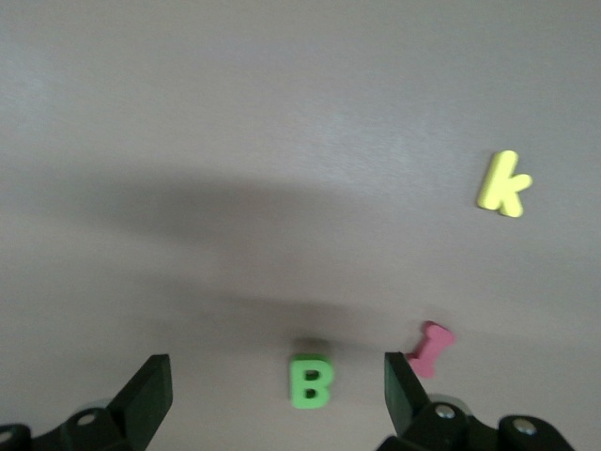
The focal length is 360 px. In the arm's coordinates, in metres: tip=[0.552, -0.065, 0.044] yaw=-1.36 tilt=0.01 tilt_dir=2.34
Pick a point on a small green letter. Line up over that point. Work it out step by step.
Small green letter: pixel (312, 370)
Where the gripper would land: (284, 317)
Error right in the image: about 0.016 m
Error up in the image: about -0.033 m
Image right, in the arm's axes = (cos(yaw), sin(yaw)) = (cos(-1.36), sin(-1.36)) = (0.209, -0.978)
Image up, in the arm's axes = (-sin(yaw), cos(yaw)) = (0.978, 0.209)
Move = error right * image right + error up * image up = 0.016 * (0.209, -0.978) + (-0.033) * (0.978, 0.209) = (-0.029, -0.023) m
New position = tip + move = (0.552, -0.065) + (-0.029, -0.023) = (0.523, -0.088) m
Length of the move = sqrt((-0.029)^2 + (-0.023)^2) = 0.037 m
Lined up to begin with (within 0.02 m)? 0.037 >= 0.02, so no
